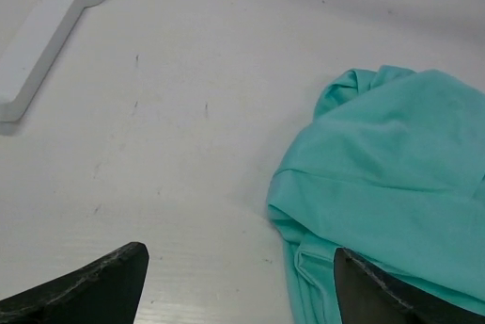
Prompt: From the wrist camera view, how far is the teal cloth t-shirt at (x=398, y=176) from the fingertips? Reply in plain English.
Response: The fingertips are 19.2 cm from the teal cloth t-shirt at (x=398, y=176).

